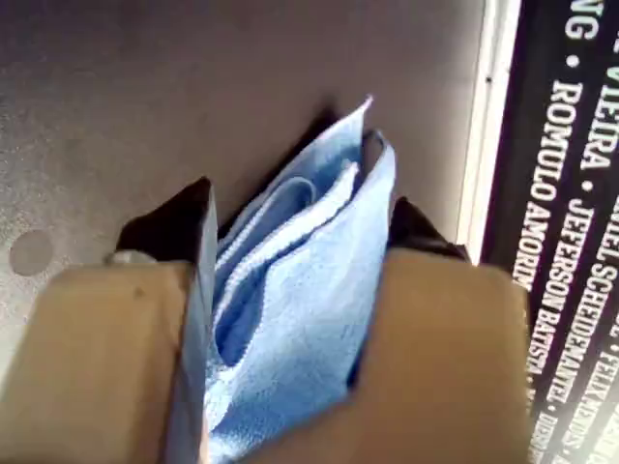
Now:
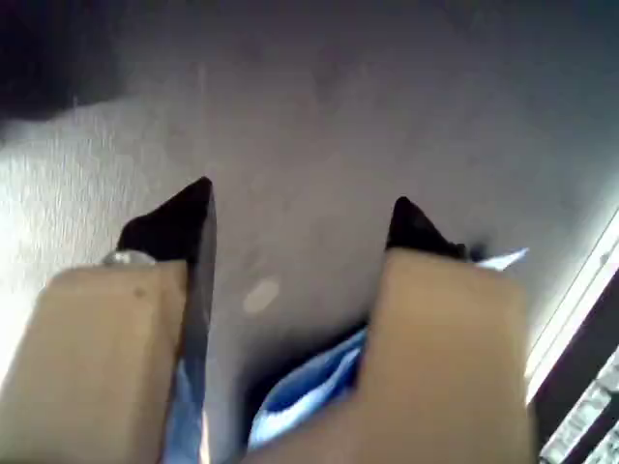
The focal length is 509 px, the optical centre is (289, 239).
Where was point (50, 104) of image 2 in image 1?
out of view
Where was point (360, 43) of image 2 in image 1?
out of view
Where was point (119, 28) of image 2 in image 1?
out of view
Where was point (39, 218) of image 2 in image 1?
out of view
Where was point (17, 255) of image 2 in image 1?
out of view
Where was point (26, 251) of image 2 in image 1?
out of view
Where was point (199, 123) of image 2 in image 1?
out of view
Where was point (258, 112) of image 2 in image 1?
out of view
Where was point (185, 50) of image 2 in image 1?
out of view
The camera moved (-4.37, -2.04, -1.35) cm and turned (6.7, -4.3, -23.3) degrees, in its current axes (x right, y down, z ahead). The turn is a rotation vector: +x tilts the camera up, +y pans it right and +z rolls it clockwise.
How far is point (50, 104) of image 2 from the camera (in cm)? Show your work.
Same point in image 1: out of view, so can't triangulate
Estimated depth ~ 8.1 cm
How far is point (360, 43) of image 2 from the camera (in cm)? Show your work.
Same point in image 1: out of view, so can't triangulate
Estimated depth ~ 11.1 cm
